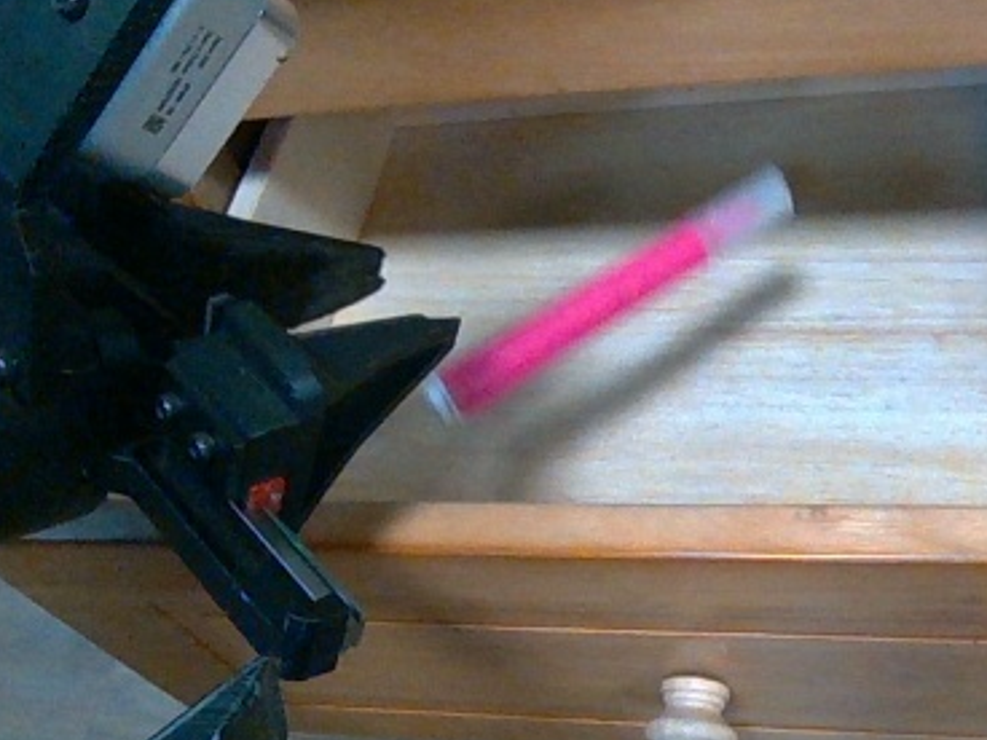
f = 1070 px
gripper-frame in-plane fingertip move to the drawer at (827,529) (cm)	right by 3.8, down by 6.0
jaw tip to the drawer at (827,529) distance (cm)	13.4
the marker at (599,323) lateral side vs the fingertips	left
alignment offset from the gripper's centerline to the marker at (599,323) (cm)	left by 1.3, down by 6.9
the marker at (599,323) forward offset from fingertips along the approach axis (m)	0.244
